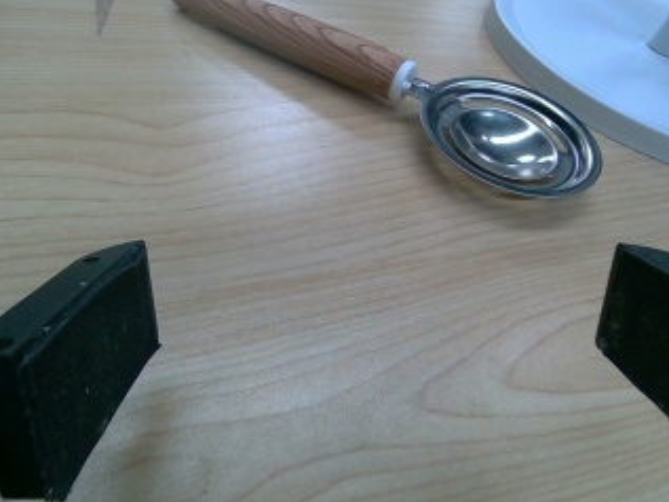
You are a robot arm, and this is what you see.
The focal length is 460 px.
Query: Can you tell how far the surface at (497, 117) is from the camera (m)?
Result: 0.185 m.
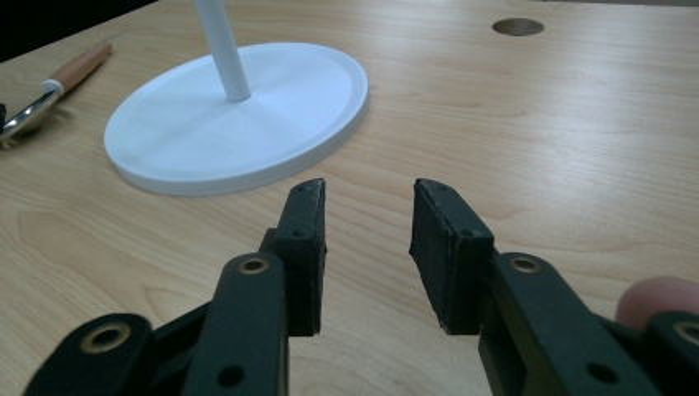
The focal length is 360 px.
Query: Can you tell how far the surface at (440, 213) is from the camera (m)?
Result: 0.086 m.
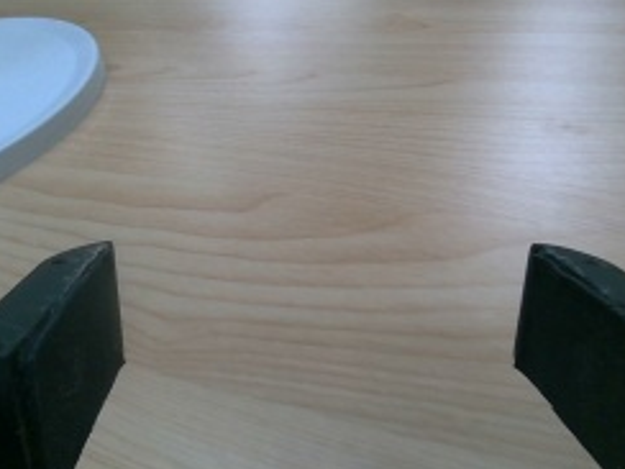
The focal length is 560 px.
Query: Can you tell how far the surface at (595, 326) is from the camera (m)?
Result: 0.084 m.
